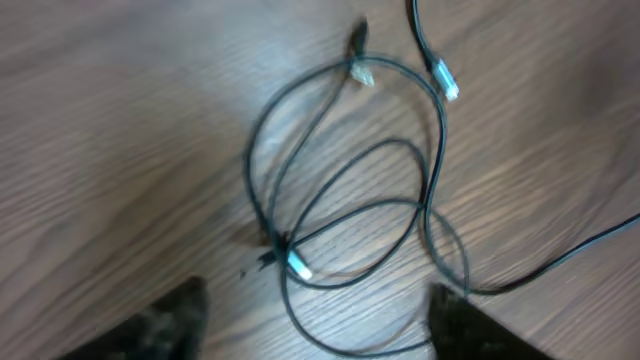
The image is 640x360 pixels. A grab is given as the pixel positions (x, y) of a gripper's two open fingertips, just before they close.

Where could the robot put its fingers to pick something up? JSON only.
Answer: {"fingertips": [[309, 199], [333, 254]]}

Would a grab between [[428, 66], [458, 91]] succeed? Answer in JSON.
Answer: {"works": false, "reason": "slips"}

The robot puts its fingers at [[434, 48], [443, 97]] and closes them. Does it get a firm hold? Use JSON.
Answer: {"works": false, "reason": "slips"}

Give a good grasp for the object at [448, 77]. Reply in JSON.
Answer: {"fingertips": [[420, 88], [456, 59]]}

